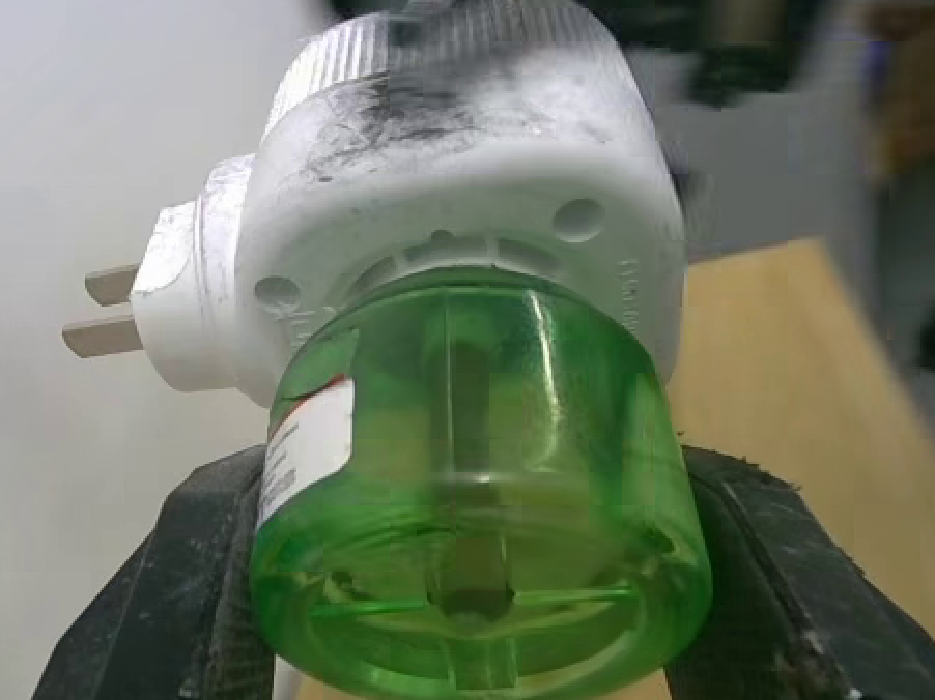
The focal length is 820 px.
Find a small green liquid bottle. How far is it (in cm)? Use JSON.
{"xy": [479, 541], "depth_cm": 6.3}
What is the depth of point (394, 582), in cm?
6.7
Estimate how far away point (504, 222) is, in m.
0.08
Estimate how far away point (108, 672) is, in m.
0.06
